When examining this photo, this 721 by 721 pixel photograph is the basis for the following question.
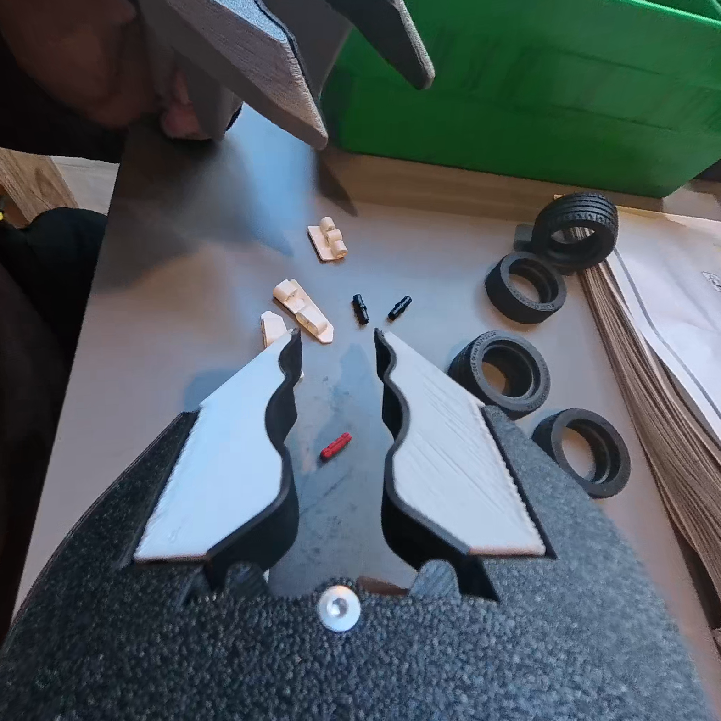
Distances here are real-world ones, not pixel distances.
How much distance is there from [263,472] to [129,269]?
15.2 cm

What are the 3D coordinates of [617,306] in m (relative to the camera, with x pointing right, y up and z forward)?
(0.148, 0.030, 0.224)

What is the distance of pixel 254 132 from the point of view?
0.776 feet

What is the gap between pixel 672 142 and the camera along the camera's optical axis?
260mm

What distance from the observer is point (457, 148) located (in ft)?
0.83

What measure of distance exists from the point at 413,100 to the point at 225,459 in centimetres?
22.8

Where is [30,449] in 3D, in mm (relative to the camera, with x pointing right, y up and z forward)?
(-160, -43, 169)

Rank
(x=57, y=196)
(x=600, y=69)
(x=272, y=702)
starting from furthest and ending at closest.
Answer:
(x=57, y=196) > (x=600, y=69) > (x=272, y=702)

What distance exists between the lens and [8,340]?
169 mm

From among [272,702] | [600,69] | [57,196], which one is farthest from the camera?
[57,196]

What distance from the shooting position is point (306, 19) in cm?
14.7

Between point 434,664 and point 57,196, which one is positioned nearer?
point 434,664

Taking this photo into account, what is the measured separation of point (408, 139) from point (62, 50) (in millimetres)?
184

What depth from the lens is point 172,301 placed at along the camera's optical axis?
0.17 meters

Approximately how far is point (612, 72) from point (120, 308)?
28.3cm

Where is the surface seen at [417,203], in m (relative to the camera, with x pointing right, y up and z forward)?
(0.036, 0.101, 0.245)

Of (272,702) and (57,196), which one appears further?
(57,196)

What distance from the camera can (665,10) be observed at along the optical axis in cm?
18.6

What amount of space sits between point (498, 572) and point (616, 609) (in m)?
0.02

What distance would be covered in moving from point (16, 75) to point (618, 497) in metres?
0.37

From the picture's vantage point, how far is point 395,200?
0.24m

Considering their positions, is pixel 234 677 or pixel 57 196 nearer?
pixel 234 677

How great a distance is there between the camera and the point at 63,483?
0.432 ft
